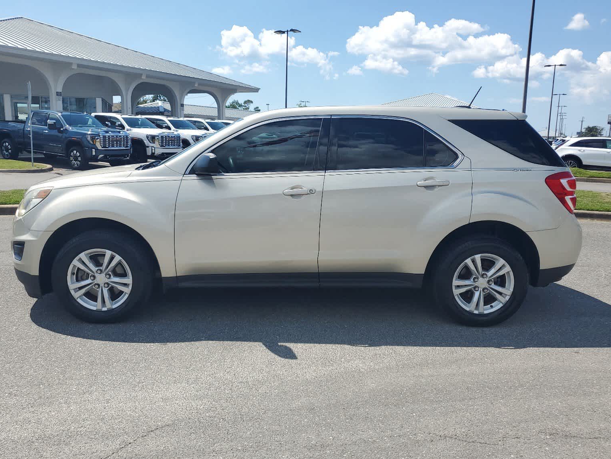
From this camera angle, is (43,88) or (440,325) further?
(43,88)

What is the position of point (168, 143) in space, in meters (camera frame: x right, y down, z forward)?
(-5.35, -3.36, 21.74)

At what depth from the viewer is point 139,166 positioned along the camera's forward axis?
210 inches

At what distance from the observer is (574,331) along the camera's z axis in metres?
4.77

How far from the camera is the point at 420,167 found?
4761mm

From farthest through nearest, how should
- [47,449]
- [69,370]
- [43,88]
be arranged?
[43,88] > [69,370] > [47,449]

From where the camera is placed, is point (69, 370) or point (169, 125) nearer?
point (69, 370)

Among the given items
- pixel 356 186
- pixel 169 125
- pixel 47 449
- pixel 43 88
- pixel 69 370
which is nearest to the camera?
pixel 47 449

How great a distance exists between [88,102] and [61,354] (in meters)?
37.5

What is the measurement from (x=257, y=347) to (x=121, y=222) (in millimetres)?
1534

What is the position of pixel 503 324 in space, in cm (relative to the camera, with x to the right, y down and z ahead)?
(175, 83, 494)

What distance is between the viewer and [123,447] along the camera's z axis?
9.59 ft

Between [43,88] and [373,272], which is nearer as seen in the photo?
[373,272]

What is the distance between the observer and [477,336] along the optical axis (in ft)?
15.2

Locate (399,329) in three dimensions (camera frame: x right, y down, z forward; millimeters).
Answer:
(806, 851, 4775)

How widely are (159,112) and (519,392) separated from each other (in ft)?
144

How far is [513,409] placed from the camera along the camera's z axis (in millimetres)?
3365

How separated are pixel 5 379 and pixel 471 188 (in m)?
3.77

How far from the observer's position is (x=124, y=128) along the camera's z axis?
2190 centimetres

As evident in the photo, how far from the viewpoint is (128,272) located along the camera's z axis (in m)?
4.67

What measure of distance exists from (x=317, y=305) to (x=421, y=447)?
8.22 feet

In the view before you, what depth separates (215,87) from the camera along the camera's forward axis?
40.9 meters

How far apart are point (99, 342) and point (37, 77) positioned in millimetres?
33598
